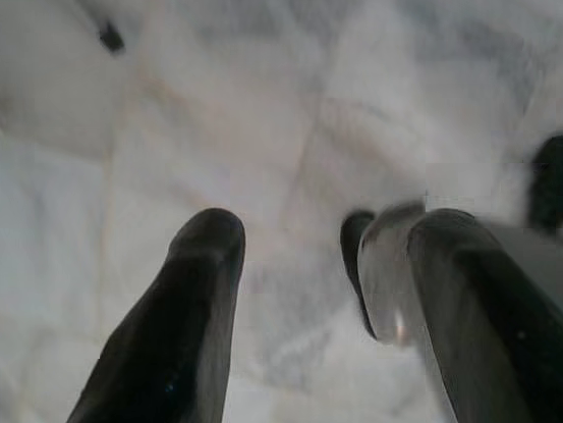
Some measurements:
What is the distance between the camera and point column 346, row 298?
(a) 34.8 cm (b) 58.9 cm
(b)
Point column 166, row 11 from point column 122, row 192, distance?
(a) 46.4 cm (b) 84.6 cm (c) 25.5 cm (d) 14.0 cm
(c)
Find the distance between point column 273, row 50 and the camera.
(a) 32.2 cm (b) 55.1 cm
(b)
